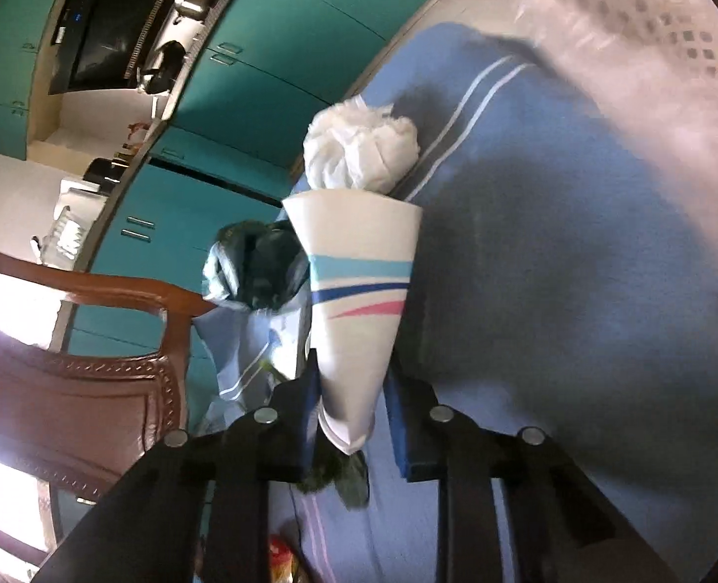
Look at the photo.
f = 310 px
1. In this image, which is closer: the dark plastic bag at pixel (255, 266) or the white paper cup at pixel (359, 296)? Format: JSON
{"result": "white paper cup"}
2. In this image, which is closer: point (197, 130) or the green leaf at pixel (339, 478)? Format: JSON
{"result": "green leaf at pixel (339, 478)"}
3. In this image, which is closer: the white crumpled tissue at pixel (359, 147) or point (237, 457)? Format: JSON
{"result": "point (237, 457)"}
4. In this image, which is closer: point (98, 321) or point (308, 122)? Format: JSON
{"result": "point (98, 321)"}
